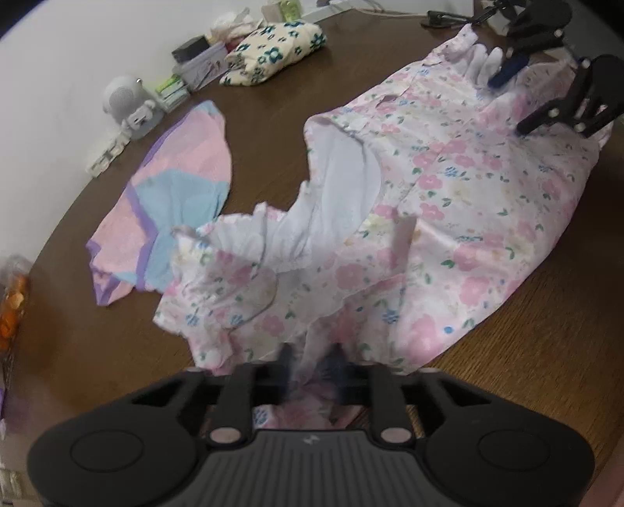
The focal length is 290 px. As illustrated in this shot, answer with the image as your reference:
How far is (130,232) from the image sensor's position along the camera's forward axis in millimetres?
265

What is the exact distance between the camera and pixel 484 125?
0.194 metres

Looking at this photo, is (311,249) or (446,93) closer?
(311,249)

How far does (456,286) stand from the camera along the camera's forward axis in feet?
0.524

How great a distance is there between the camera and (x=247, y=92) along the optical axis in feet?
1.177

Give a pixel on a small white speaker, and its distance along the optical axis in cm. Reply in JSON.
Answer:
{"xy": [124, 97], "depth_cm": 35.2}

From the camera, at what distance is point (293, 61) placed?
34.9cm

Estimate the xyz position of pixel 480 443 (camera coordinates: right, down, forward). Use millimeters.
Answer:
(39, 37, 52)

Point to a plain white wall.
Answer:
[77,50]

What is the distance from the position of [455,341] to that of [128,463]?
166 mm

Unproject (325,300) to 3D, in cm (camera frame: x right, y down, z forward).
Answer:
(0.9, 1.2, 18.3)

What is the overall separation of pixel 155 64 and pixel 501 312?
663 mm

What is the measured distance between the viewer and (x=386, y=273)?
177mm

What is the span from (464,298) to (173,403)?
158 millimetres

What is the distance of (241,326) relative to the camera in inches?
7.63

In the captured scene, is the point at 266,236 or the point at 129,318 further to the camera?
the point at 129,318

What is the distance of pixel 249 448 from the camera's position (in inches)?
2.20

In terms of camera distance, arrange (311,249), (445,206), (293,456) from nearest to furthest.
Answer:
(293,456) → (445,206) → (311,249)

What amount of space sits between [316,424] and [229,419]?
9.9 cm
